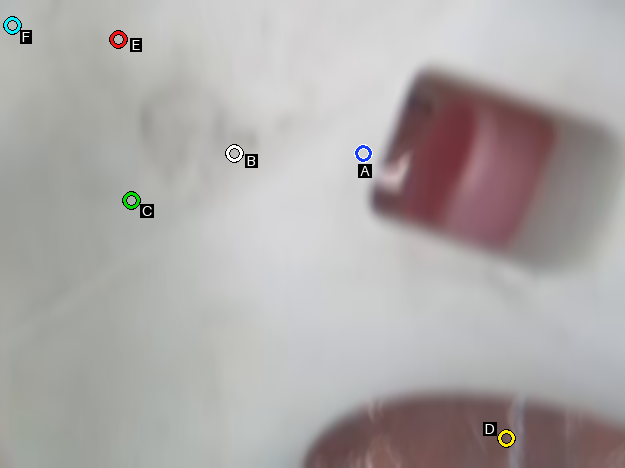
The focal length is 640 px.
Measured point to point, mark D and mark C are 21.8 cm apart.
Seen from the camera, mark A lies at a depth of 5.6 cm.
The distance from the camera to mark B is 5.3 cm.
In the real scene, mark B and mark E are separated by 1.3 cm, point to point.
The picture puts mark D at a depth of 24.7 cm.
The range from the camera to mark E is 5.0 cm.
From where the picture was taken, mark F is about 4.7 cm away.
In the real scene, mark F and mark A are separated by 3.1 cm, point to point.
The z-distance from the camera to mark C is 5.3 cm.
